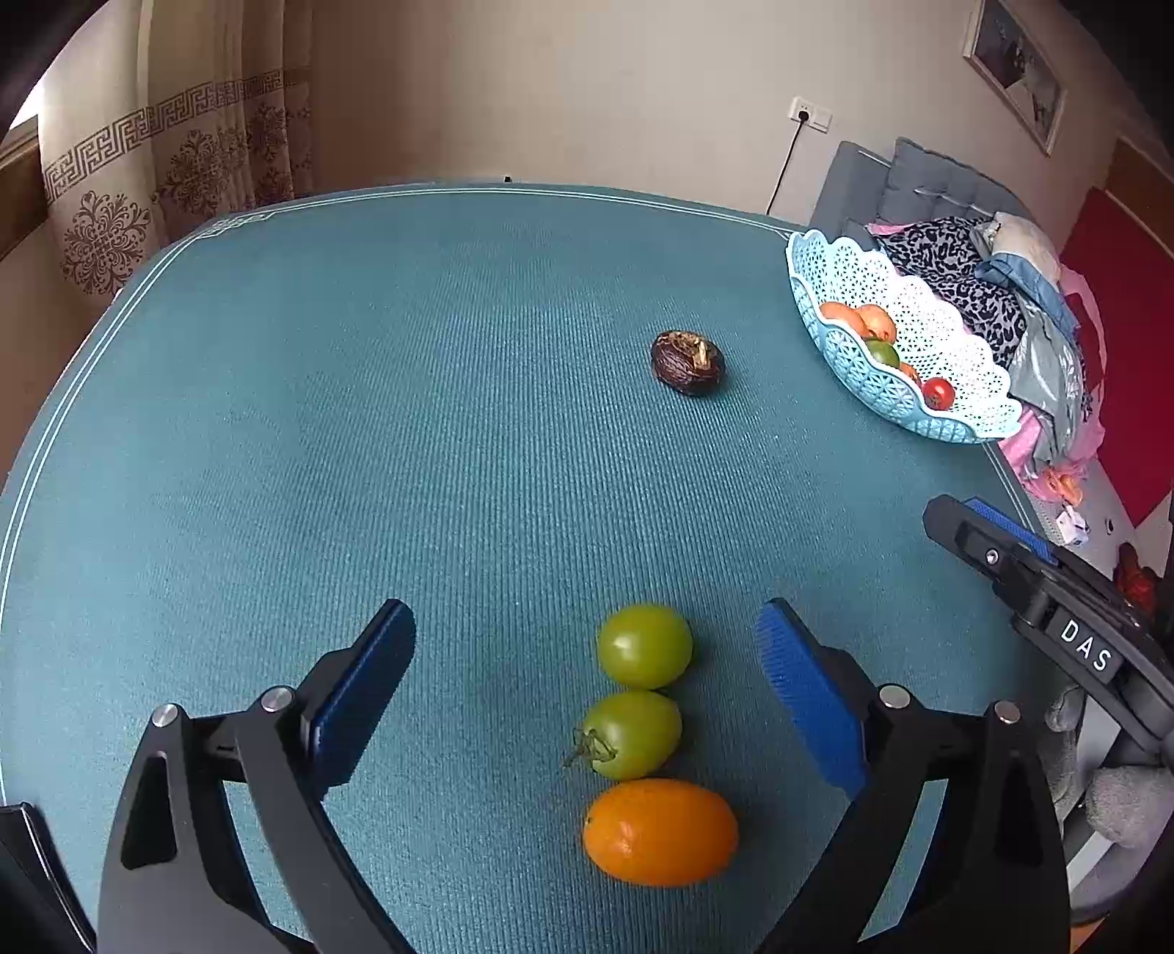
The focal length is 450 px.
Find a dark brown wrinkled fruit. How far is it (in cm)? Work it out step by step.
Position in the image: (688, 362)
Opposite edges: (651, 363), (723, 363)
Size in pixels = 723 - 651 = 72 px
True size ~ 3.7 cm
Depth = focal length * true size / size in pixels = 450 * 3.7 / 72 = 23.1 cm
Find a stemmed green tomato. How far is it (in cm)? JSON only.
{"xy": [632, 734], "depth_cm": 11.2}
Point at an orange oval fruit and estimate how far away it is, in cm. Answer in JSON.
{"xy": [661, 834], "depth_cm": 9.0}
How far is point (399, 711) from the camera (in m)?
0.124
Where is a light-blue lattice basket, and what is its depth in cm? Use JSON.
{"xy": [830, 272], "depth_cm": 30.7}
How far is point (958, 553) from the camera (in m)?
0.125
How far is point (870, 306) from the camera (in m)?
0.269
